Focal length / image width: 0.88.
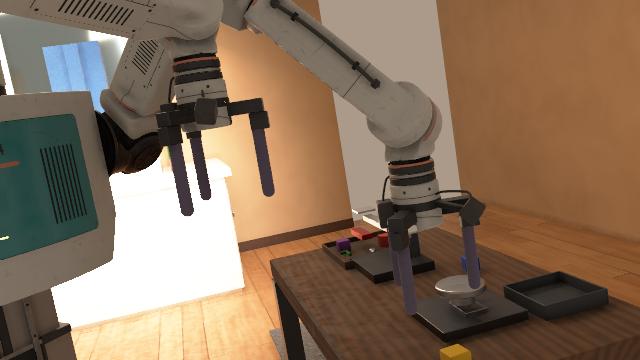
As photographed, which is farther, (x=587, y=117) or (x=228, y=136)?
(x=228, y=136)

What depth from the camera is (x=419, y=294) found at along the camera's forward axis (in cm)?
117.2

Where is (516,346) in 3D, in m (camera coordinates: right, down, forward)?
(0.306, 0.260, 0.887)

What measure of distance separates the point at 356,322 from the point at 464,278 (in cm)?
21.9

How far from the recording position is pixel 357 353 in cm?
95.2

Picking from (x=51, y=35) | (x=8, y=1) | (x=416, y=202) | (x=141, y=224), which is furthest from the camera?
(x=51, y=35)

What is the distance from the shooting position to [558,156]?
4.245 m

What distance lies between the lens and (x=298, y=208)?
5.199 meters

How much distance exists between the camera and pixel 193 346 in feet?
10.348

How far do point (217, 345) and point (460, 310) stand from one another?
7.773ft

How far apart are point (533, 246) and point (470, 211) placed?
11.348 ft

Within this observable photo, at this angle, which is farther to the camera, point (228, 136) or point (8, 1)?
point (228, 136)

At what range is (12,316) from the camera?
1021 millimetres

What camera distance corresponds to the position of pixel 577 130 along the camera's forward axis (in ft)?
13.092

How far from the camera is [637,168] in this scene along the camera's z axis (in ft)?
11.582

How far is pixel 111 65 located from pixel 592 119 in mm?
3611

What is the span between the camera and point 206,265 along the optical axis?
388.9 cm

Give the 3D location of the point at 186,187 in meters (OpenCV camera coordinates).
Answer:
(-0.168, 0.009, 0.716)

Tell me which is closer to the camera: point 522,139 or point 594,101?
point 594,101

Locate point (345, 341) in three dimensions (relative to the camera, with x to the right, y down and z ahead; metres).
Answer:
(0.045, 0.286, 1.006)

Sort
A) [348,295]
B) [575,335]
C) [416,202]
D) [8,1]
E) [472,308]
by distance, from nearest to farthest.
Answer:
1. [8,1]
2. [416,202]
3. [575,335]
4. [472,308]
5. [348,295]

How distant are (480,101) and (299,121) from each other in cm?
165.2

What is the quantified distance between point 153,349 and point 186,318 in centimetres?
43.1
